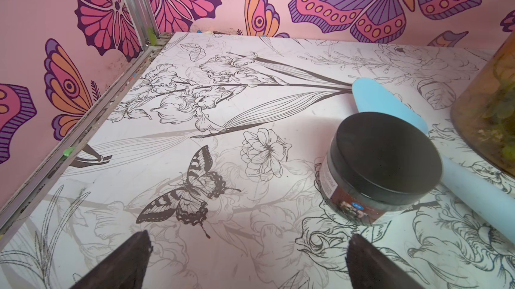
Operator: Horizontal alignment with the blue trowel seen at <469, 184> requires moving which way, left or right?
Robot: right
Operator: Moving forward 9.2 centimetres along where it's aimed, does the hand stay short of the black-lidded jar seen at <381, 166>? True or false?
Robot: False.
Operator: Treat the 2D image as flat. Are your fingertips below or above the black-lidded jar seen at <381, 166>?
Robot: Below.
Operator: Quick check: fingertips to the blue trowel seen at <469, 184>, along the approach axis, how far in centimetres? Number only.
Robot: 7
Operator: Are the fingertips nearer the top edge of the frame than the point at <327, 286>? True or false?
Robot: True.
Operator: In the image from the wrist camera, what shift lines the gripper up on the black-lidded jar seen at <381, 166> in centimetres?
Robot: right 9, then up 1
